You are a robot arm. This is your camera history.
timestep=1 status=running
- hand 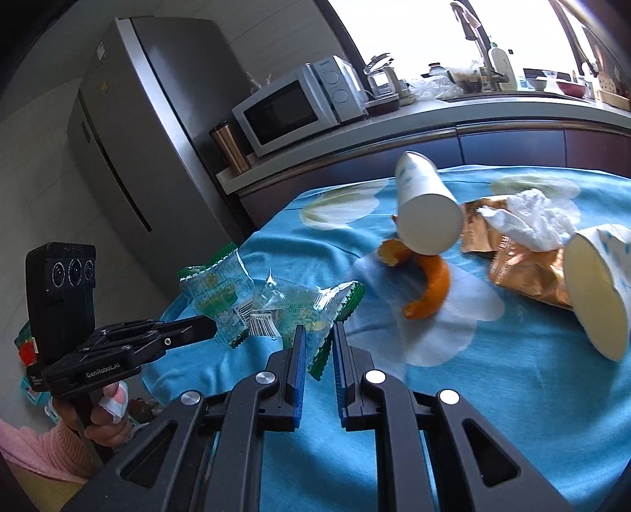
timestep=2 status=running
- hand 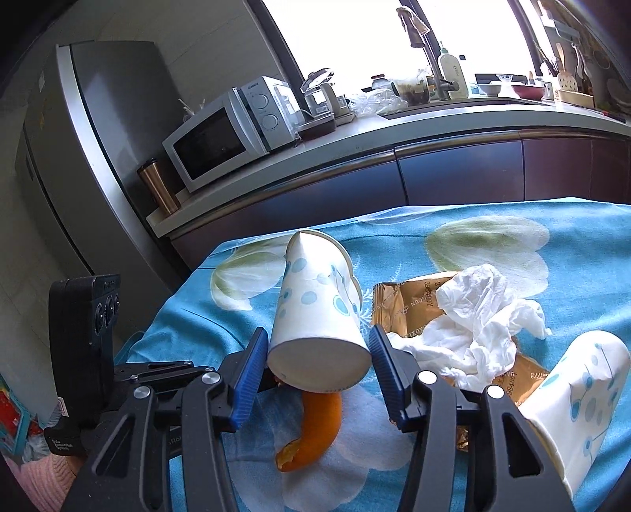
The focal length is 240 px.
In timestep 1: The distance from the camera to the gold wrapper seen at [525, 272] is 5 in.
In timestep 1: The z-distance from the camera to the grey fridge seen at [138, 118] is 21 in.
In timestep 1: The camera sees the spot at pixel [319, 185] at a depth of 26 in.
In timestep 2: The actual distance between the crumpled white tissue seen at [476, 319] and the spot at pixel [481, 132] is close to 20 in.
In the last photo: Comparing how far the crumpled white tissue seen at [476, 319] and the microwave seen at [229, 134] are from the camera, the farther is the microwave.
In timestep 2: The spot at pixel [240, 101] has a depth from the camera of 22 in.
